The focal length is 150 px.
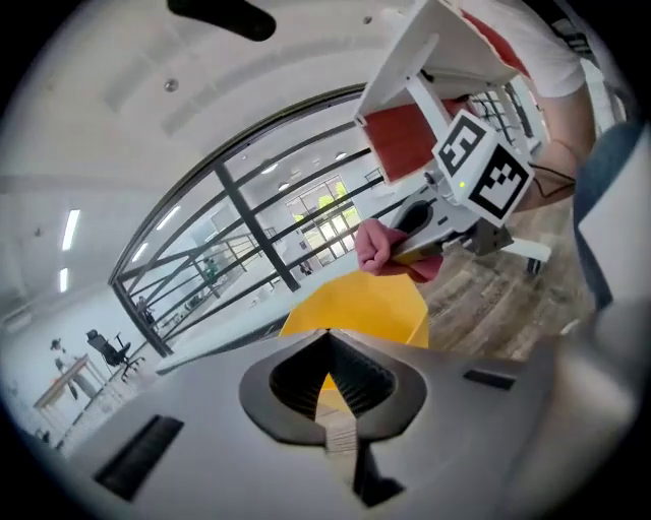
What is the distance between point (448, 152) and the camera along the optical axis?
11.3cm

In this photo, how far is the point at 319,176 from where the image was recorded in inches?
30.33

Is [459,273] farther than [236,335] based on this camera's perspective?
No

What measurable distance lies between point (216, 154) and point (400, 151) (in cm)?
94.4

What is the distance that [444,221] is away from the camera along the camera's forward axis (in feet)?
0.460

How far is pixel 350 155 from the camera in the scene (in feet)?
2.410

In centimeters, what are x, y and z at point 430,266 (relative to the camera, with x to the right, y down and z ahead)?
(15.4, 1.7, 19.9)

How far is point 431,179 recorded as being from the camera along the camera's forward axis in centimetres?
14.5

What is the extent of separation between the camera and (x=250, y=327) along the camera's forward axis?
782mm

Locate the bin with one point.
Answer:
(356, 309)

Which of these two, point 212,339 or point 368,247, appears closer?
point 368,247

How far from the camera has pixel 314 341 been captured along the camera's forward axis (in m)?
0.087

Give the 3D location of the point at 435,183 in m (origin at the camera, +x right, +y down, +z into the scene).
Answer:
(0.126, -0.083, 0.144)

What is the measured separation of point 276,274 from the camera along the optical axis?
836 millimetres

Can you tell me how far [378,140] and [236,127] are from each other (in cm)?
70.3

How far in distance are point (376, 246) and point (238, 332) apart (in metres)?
0.967

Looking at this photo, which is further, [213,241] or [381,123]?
[213,241]

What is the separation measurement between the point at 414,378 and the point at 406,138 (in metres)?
0.951
